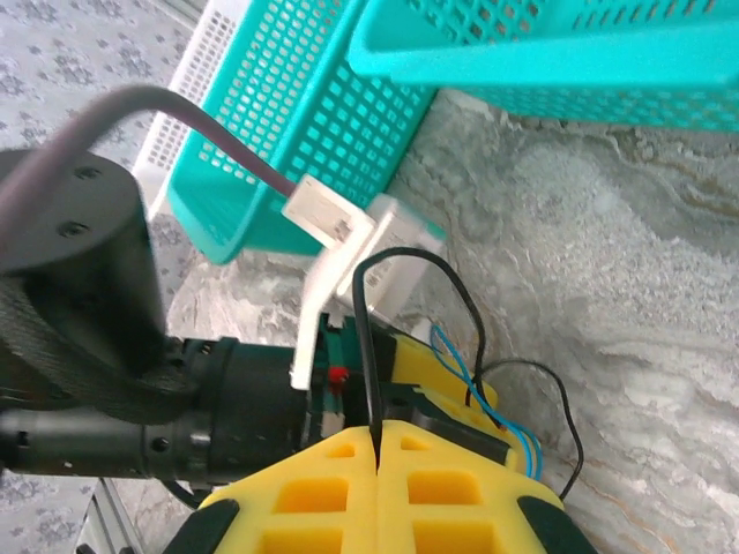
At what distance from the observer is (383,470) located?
0.236ft

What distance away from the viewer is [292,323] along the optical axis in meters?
0.405

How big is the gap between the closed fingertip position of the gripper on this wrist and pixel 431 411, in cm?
6.6

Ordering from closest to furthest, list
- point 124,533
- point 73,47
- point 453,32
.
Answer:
point 453,32
point 124,533
point 73,47

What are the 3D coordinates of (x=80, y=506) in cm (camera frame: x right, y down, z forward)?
(-43.4, 34.2, 66.6)

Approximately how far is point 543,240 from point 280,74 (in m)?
0.368

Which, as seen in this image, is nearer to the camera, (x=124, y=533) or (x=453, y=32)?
(x=453, y=32)

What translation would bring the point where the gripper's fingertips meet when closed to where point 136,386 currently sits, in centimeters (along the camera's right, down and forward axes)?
(-7.1, -0.3, 4.1)

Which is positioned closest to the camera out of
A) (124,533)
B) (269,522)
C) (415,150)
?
(269,522)

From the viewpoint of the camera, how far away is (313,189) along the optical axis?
0.594 feet

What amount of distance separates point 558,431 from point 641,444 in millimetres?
35

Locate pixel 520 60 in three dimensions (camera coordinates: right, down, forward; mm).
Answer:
(49, -71, 147)

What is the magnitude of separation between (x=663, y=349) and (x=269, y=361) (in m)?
0.160

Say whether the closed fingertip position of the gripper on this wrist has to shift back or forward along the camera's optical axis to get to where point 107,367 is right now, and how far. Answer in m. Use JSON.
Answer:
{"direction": "forward", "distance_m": 0.033}

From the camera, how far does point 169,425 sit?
6.22 inches

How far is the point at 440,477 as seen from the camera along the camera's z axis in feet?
0.234

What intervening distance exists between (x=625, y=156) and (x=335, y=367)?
176 millimetres

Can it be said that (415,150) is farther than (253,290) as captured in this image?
No

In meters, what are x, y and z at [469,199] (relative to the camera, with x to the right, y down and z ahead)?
(0.064, -0.051, 0.292)

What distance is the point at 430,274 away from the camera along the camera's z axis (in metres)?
0.296

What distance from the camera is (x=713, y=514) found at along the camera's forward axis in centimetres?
15.6

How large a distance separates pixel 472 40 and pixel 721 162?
0.479ft

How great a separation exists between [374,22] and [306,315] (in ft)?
0.567

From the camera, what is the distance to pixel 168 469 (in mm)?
161

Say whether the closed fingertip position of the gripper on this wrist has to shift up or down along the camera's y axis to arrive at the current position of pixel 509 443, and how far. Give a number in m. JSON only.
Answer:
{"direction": "down", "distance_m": 0.025}

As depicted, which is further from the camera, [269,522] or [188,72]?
[188,72]

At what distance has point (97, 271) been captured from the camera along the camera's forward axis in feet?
0.369
